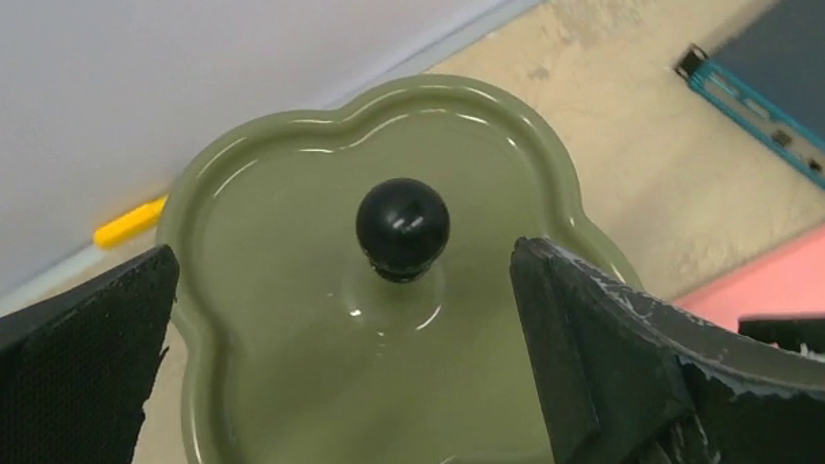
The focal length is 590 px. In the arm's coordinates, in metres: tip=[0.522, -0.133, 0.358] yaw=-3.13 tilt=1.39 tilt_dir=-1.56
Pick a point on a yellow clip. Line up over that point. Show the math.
Yellow clip: at (117, 230)
Spot straight below the gripper: (366, 347)
Error right in the image ≈ -0.229 m
Error up in the image ≈ 0.159 m
Image right, in the arm's axes = (cos(yaw), sin(yaw)) = (cos(-3.13), sin(-3.13)) = (-1.000, -0.012)
Image up, in the arm's axes = (-sin(yaw), cos(yaw)) = (0.012, -1.000)
Move = error right × image right + error up × image up = -0.229 × (-1.000, -0.012) + 0.159 × (0.012, -1.000) = (0.231, -0.156) m
Goal = tip + move = (0.522, -0.133) + (0.231, -0.156) = (0.753, -0.289) m
Length of the move = √(0.231² + (-0.156)²) = 0.279 m
Lined up before the move (within 0.02 m)? 0.279 ≥ 0.02, so no
